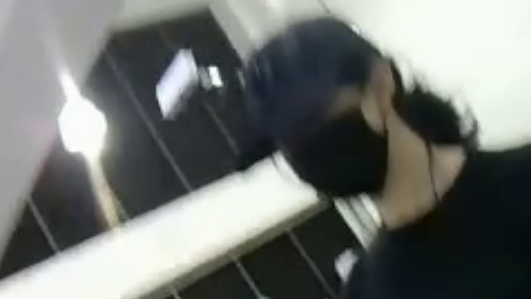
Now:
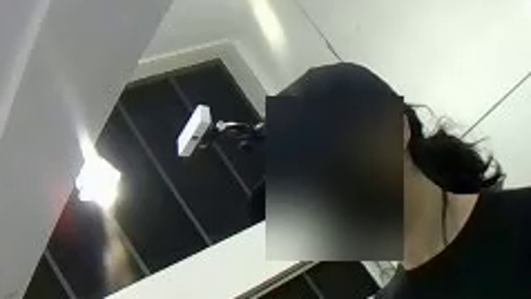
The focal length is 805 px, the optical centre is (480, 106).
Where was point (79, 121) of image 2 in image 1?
[62, 66]
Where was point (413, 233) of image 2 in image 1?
[398, 193]
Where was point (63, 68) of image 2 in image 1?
[48, 12]
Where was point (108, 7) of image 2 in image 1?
out of view
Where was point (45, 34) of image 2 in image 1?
out of view
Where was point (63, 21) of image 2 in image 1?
out of view
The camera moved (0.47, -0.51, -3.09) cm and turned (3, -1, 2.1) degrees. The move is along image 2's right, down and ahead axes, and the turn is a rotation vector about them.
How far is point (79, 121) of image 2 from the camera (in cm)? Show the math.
Match in image 1: (62, 66)
Lens distortion: too large to triangulate
Depth ≈ 228.9 cm
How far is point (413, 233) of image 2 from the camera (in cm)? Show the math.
Match in image 1: (398, 193)
Lens distortion: small
Without the rotation = (398, 193) rotated by (-3, 1, -2.1) degrees = (416, 238)
Shift in y = 238 − 233 = 5 px, too small to triangulate
Depth ≈ 96.1 cm
